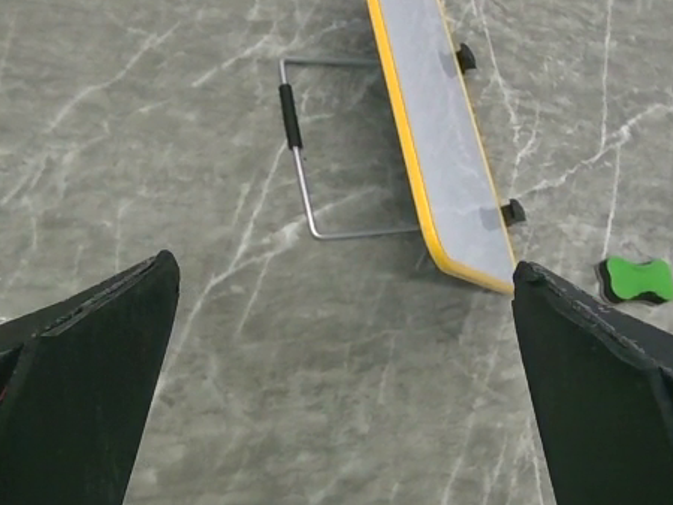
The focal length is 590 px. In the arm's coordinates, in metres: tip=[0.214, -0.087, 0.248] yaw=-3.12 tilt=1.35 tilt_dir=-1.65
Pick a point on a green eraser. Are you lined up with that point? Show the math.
Green eraser: pixel (646, 281)
Going straight down, the gripper lands at: (193, 390)
Offset right in the picture ≈ 0.362 m
Offset up in the picture ≈ 0.109 m
Picture right, in the arm's axes = (cos(yaw), sin(yaw)) = (cos(-3.12), sin(-3.12)) = (-1.000, -0.022)
Picture up, in the arm's axes = (-sin(yaw), cos(yaw)) = (0.022, -1.000)
Move = offset right · picture right + offset up · picture up = 0.362 · (-1.000, -0.022) + 0.109 · (0.022, -1.000) = (-0.360, -0.117) m
New position = tip + move = (0.214, -0.087) + (-0.360, -0.117) = (-0.146, -0.204) m
Length of the move = √((-0.360)² + (-0.117)²) = 0.379 m
Lined up (within 0.02 m)? 0.379 ≥ 0.02, so no
